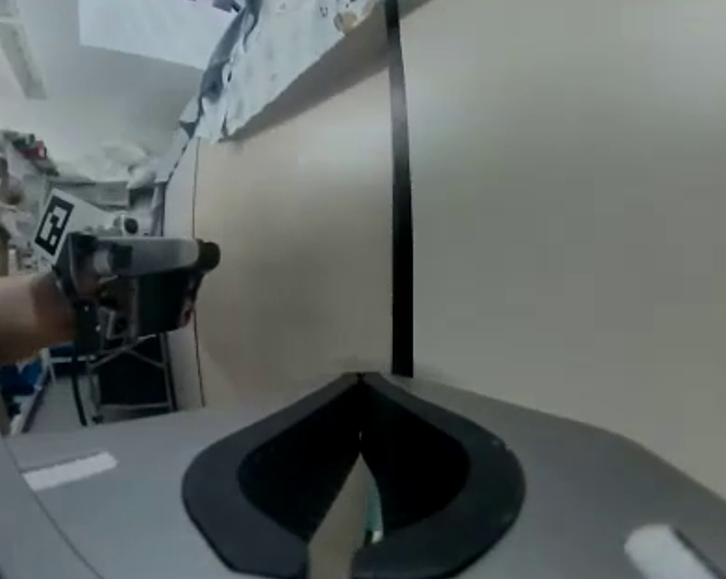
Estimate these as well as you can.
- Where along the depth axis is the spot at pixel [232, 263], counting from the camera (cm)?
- 52.9 cm
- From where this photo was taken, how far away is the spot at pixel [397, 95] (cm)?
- 18.1 cm
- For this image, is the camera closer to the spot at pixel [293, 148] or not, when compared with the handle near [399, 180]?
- no
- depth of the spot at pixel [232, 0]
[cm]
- 146.2 cm
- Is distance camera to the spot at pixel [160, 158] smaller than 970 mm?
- no
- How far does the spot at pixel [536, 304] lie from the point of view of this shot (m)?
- 0.141 m
